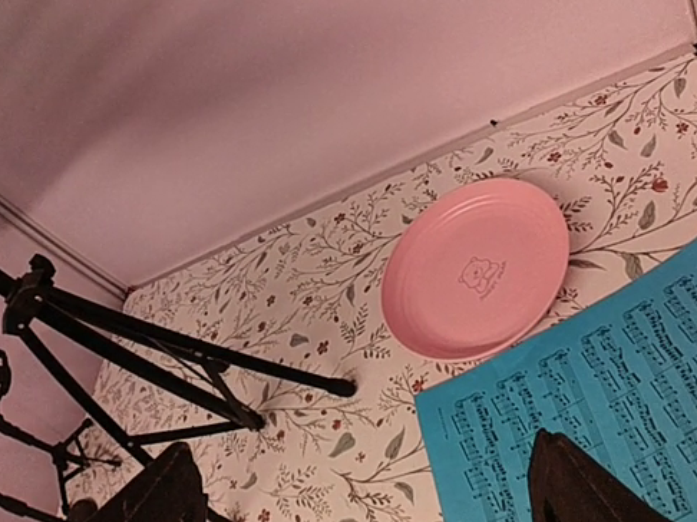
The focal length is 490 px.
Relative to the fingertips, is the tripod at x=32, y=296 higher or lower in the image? higher
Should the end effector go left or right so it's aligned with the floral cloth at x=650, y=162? right
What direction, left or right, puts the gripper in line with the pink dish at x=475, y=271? right
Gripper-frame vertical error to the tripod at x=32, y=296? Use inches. 4.5 in down
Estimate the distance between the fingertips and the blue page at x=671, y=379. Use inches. about 12.0 in
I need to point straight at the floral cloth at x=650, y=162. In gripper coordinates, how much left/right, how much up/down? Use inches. 10.9 in right; 1.5 in down
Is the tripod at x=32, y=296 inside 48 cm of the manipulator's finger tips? yes
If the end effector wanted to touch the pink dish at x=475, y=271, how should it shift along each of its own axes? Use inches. 4.4 in right; 6.2 in down; 13.2 in forward
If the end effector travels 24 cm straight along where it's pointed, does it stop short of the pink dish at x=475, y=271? yes
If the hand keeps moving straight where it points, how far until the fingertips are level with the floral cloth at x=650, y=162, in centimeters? about 32.8 cm
